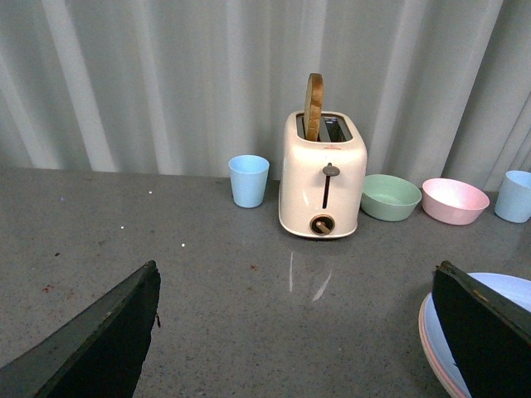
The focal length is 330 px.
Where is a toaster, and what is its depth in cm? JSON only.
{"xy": [323, 170], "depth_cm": 47.5}
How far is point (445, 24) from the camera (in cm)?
59.3
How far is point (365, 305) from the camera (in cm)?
45.4
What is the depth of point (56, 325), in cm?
41.1
